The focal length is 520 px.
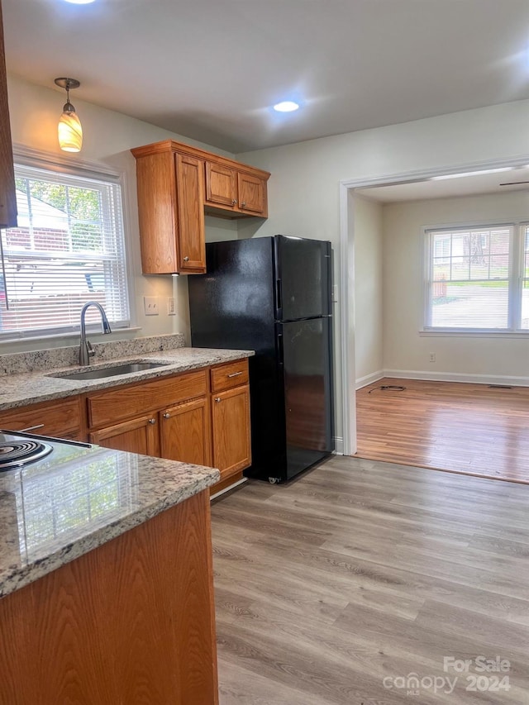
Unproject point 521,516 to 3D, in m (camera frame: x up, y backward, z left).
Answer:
(-0.92, -2.92, -1.45)

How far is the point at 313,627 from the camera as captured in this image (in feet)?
6.60

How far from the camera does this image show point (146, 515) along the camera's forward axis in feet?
3.12

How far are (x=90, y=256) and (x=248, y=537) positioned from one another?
187 centimetres

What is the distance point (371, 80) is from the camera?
2838 millimetres

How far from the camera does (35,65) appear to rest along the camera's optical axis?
253cm

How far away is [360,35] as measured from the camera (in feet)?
7.66

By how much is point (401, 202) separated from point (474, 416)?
10.6 feet

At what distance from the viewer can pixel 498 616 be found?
2.04m

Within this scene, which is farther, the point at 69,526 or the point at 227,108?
the point at 227,108

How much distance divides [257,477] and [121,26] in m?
2.72

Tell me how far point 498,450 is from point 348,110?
109 inches

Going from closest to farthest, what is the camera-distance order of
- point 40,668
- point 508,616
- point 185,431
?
point 40,668, point 508,616, point 185,431

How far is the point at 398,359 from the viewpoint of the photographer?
7.35m

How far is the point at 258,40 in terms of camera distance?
235 cm

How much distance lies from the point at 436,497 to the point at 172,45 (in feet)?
9.41

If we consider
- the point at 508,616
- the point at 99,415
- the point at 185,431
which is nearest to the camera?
the point at 508,616

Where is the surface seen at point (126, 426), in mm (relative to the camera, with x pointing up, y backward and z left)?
(-364, -2566, 686)

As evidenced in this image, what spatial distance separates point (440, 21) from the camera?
7.29 feet

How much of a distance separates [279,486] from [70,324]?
169 centimetres

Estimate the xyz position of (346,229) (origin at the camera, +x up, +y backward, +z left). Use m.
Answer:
(0.92, -3.88, -0.62)

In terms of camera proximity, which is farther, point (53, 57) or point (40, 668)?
point (53, 57)
